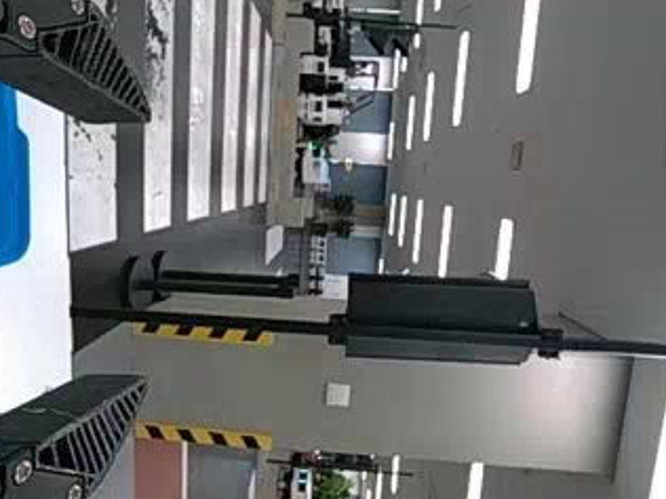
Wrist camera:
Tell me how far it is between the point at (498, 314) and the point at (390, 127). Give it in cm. 943.8
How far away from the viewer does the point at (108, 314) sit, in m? 1.701
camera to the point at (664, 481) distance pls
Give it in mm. 2147
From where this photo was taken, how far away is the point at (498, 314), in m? 1.746
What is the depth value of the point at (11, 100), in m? 0.394
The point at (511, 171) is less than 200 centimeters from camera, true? nope
